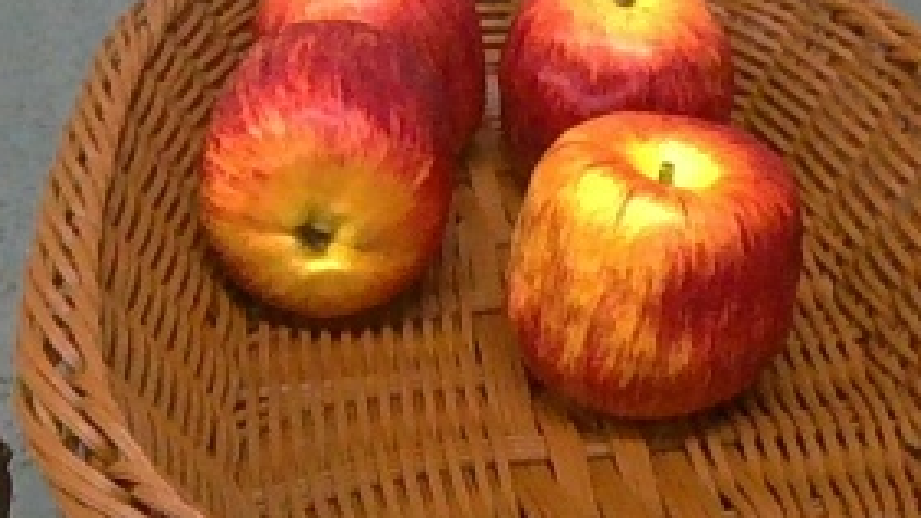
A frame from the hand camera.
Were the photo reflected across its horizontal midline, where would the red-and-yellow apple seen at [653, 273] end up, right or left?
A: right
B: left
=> A
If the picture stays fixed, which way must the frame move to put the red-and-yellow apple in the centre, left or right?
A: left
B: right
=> B
